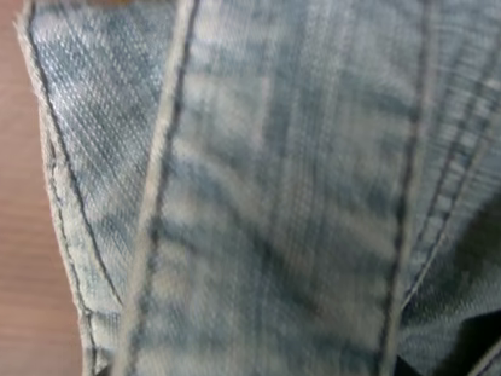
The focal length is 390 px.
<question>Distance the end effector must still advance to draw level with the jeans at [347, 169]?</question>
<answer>The jeans: 7 mm.</answer>
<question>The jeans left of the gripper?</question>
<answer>Nope</answer>
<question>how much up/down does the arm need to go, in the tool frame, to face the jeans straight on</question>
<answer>Roughly 45 mm up.</answer>
